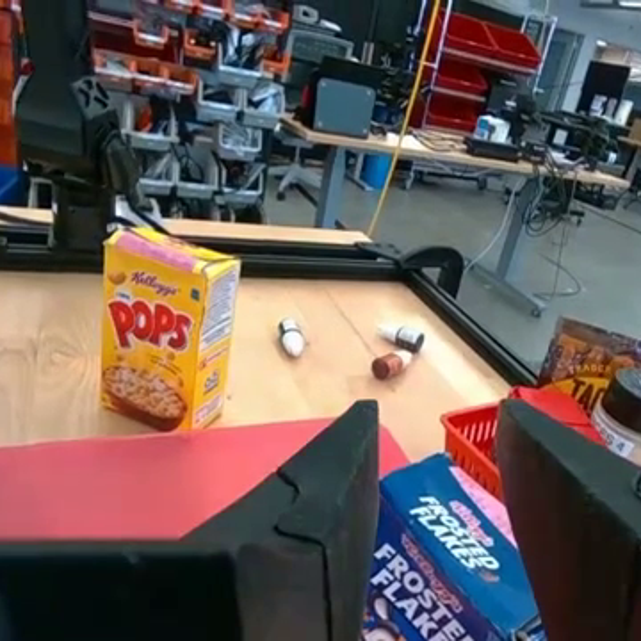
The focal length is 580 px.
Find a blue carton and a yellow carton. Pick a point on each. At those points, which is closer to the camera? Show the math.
Blue carton: at (451, 593), depth: about 17.6 cm
Yellow carton: at (170, 278), depth: about 34.3 cm
Comparison: 17.6 < 34.3
Closer to the camera: blue carton
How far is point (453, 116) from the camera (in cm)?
462.2
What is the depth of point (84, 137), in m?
0.506
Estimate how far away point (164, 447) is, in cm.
28.7
